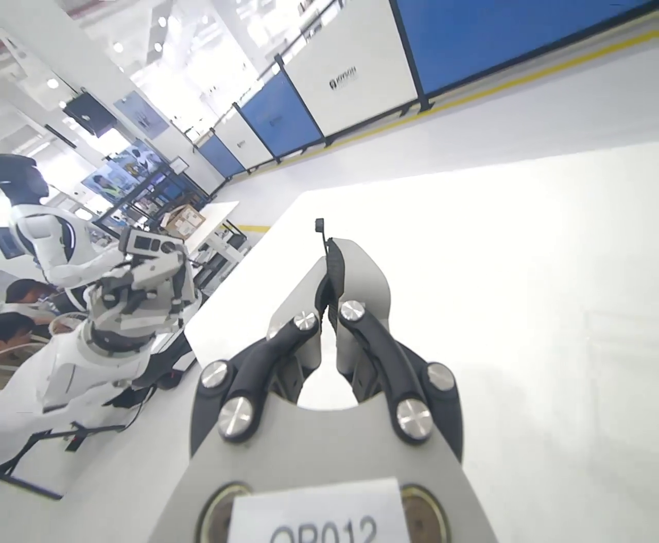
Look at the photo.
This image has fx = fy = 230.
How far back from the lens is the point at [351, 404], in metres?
0.28 meters

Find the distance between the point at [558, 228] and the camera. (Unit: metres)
0.28 meters

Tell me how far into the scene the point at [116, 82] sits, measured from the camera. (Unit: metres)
3.03 meters

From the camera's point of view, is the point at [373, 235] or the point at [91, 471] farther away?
the point at [91, 471]

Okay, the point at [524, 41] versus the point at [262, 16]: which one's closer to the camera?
the point at [524, 41]

